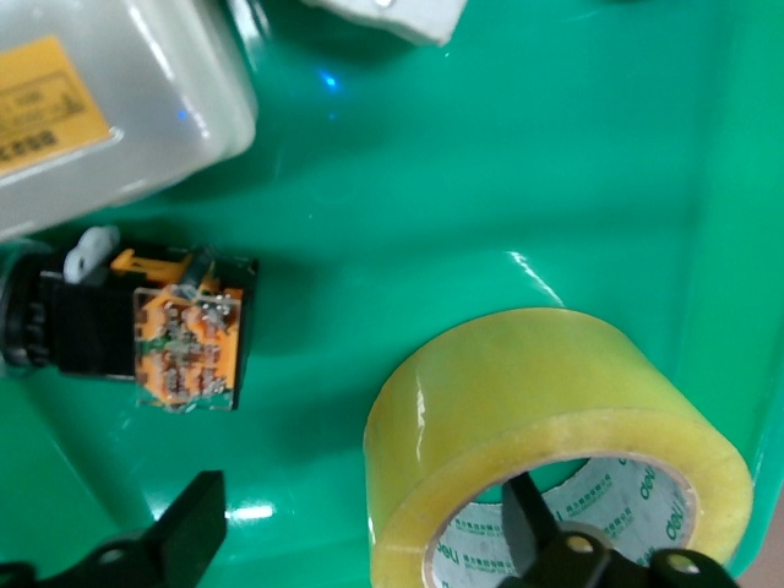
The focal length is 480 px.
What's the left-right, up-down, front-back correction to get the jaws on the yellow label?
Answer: That's 1.5 inches to the left, 3.8 inches up and 3.4 inches back.
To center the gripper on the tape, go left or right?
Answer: My answer: right.
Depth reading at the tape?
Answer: Its depth is about 4.9 inches.
